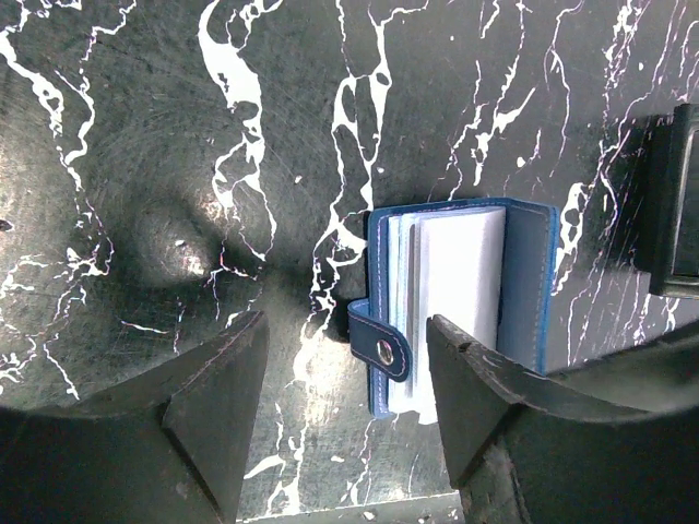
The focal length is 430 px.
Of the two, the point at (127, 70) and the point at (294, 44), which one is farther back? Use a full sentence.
From the camera's viewpoint, the farther of the point at (127, 70) and the point at (294, 44) is the point at (294, 44).
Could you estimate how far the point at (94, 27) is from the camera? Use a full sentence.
In this image, the depth of the point at (94, 27) is roughly 12.6 cm.
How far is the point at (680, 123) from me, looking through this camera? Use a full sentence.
From where the picture was taken, the point at (680, 123) is about 25.5 cm away.
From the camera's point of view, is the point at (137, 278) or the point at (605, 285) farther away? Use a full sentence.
In terms of distance to the camera, between the point at (605, 285) and the point at (137, 278) the larger belongs to the point at (605, 285).
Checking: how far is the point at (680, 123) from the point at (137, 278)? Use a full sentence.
A string stretched from the point at (680, 123) to the point at (137, 278) would measure 30.8 cm.
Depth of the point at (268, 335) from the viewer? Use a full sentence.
Relative to the camera, the point at (268, 335) sits at a depth of 14.7 cm.
